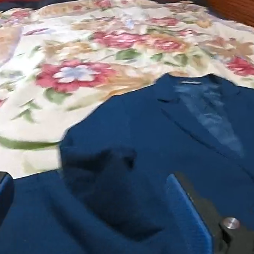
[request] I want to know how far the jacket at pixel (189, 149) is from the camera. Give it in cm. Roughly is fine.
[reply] Looks like 32 centimeters.
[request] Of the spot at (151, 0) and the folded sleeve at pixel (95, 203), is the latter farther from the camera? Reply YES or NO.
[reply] NO
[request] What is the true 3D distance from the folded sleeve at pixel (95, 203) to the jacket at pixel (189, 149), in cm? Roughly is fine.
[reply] It comes to 15 centimeters.
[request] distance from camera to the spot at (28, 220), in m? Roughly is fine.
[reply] Roughly 0.23 meters.
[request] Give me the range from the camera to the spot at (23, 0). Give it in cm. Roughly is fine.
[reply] Close to 114 centimeters.
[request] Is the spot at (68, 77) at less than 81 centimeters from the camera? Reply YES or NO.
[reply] YES
